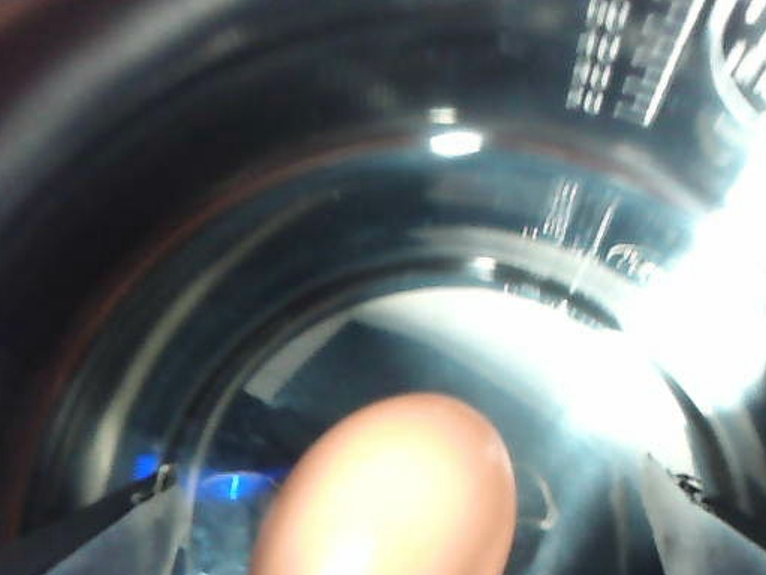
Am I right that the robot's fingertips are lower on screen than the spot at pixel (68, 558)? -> No.
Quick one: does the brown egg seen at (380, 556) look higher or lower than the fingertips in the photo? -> The brown egg seen at (380, 556) is lower in the photo.
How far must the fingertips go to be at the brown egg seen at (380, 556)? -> 3.1 cm in a straight line.
